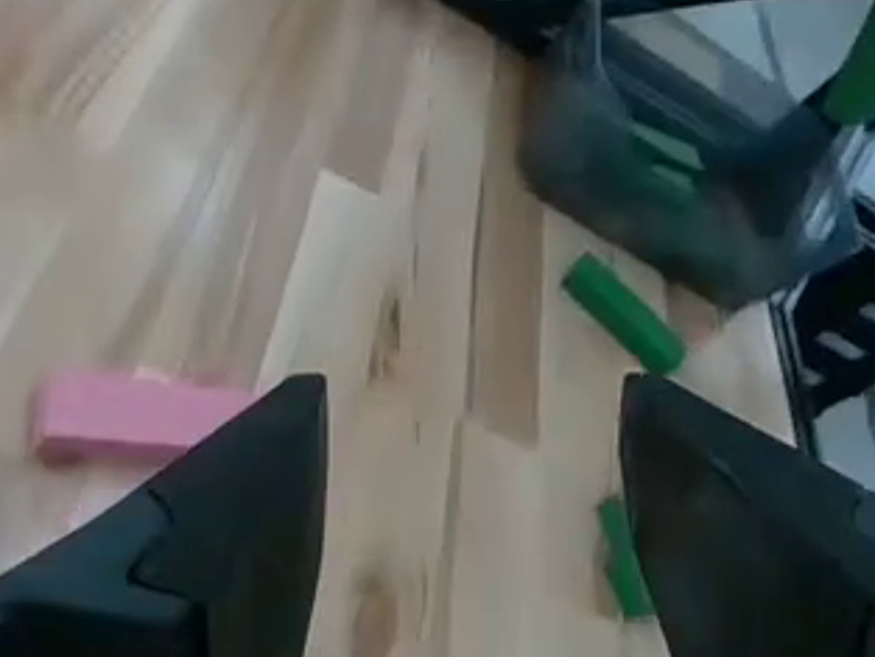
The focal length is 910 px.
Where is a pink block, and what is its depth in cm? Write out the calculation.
Location: (104, 412)
Edge pixels: (142, 381), (142, 457)
Size in the image = 457 - 381 = 76 px
Physical size ≈ 2.5 cm
Depth = focal length * physical size / size in the image = 910 * 2.5 / 76 = 29.9 cm
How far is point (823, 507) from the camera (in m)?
0.072
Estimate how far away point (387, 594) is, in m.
0.325
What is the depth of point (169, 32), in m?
0.434
